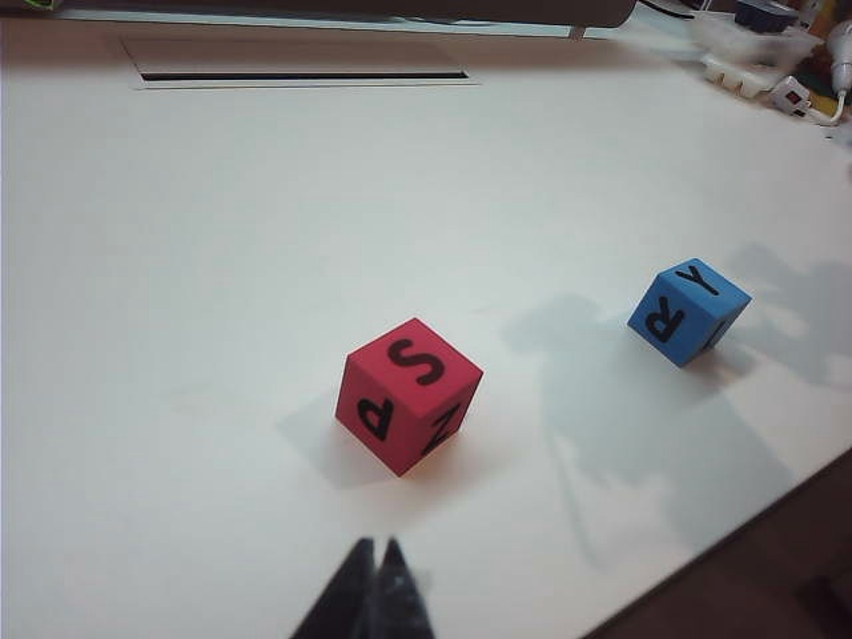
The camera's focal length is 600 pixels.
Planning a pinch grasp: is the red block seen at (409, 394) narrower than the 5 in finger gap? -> Yes
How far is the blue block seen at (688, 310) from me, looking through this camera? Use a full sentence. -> The camera is separated from the blue block seen at (688, 310) by 16.8 in.
